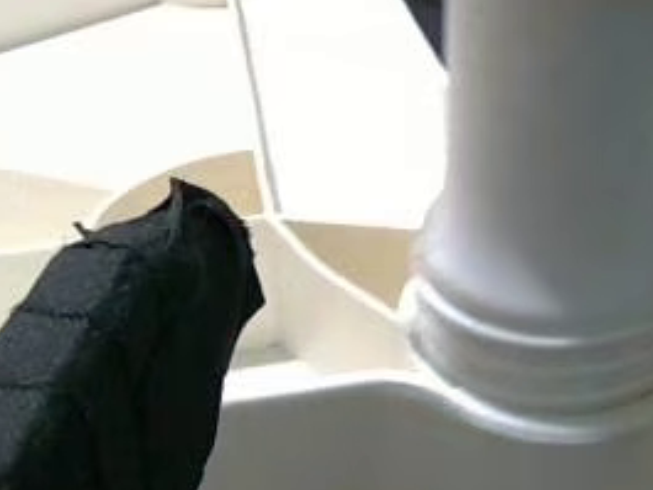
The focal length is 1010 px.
Input: The spot at pixel (585, 353) and the spot at pixel (102, 286): which is further from the camera?
Output: the spot at pixel (585, 353)
Input: What's the camera's distance to the spot at pixel (570, 395), in inches? Round it.
Output: 6 inches
Input: Can you tell how far the spot at pixel (587, 328) is from the camera, in inches? Round it.
Output: 6 inches
Input: Along the viewing direction, how far away is the spot at pixel (651, 323), in inches? Round it.
Output: 6 inches
Input: How far away from the viewer does the spot at pixel (151, 16) sit, in inches? Round it.
Output: 14 inches
Input: Camera distance of the spot at pixel (25, 33), in inches? Round it.
Output: 13 inches
